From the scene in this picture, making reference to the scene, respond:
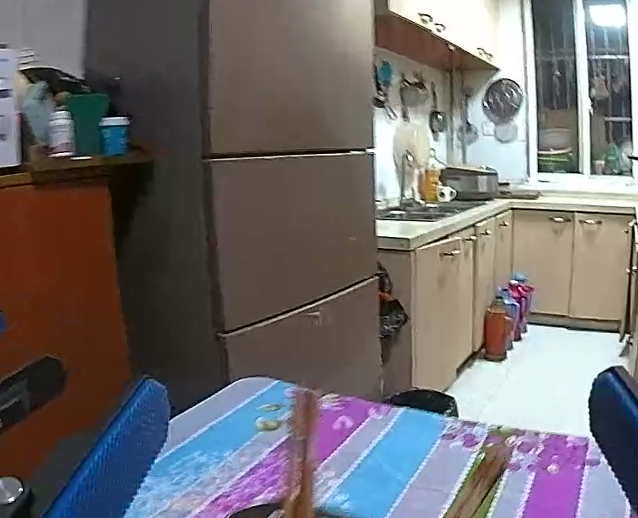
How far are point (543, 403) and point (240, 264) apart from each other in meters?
1.695

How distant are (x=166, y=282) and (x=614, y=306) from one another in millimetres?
2633

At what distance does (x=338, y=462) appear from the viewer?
61.6 cm

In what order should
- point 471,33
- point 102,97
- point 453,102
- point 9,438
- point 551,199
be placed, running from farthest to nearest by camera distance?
point 453,102 > point 551,199 > point 471,33 > point 102,97 > point 9,438

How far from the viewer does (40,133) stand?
3.021ft

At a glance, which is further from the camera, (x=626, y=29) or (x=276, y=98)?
(x=626, y=29)

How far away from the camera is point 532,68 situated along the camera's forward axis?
125.44 inches

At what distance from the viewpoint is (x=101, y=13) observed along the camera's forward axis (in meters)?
1.196

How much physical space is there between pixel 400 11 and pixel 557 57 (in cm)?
179.6

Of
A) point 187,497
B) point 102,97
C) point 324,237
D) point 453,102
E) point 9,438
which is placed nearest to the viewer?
point 187,497

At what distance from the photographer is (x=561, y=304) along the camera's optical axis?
9.571ft

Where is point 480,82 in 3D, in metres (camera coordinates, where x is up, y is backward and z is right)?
(1.220, -3.300, 1.099)

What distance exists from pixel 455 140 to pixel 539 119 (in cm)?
61.8

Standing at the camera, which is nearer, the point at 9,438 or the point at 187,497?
the point at 187,497

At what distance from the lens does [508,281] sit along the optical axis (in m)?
2.908

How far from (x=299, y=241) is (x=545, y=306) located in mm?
2335

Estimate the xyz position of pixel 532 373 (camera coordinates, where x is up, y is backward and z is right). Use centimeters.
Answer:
(-58.8, -239.1, 105.8)

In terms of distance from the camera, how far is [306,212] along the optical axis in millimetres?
1170

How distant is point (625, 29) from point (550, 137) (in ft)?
3.140

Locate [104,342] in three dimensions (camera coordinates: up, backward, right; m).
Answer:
(-0.186, -1.067, -0.478)

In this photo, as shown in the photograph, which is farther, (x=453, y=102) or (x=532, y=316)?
(x=453, y=102)

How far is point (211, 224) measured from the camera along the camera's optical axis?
3.235ft

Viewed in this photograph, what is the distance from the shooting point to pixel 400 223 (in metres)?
2.158
